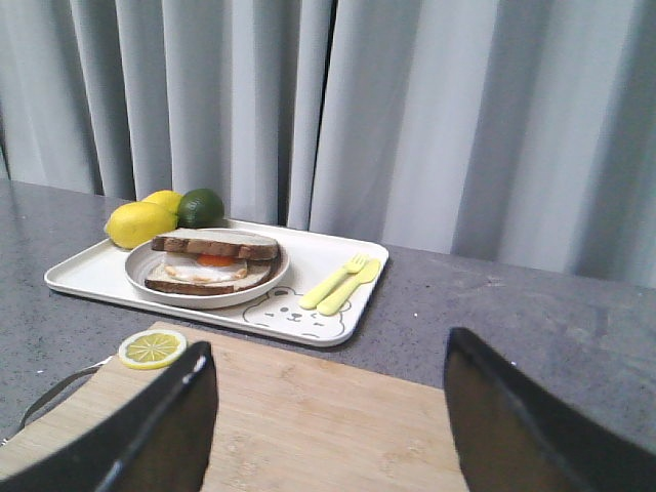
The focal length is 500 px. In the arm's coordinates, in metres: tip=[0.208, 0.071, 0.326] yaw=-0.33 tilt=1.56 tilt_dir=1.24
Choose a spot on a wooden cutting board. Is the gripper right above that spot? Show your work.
Wooden cutting board: pixel (305, 422)
Where the gripper would land: below the image
Error right in the image ≈ -0.016 m
Error up in the image ≈ 0.214 m
Image right, in the arm's axes = (cos(yaw), sin(yaw)) = (cos(-0.33), sin(-0.33)) = (0.946, -0.324)
Image up, in the arm's axes = (-sin(yaw), cos(yaw)) = (0.324, 0.946)
Move = error right × image right + error up × image up = -0.016 × (0.946, -0.324) + 0.214 × (0.324, 0.946) = (0.054, 0.208) m
New position = tip + move = (0.208, 0.071) + (0.054, 0.208) = (0.262, 0.279) m
Distance to move = √(0.054² + 0.208²) = 0.215 m
Lined up (within 0.02 m)? 0.215 ≥ 0.02, so no
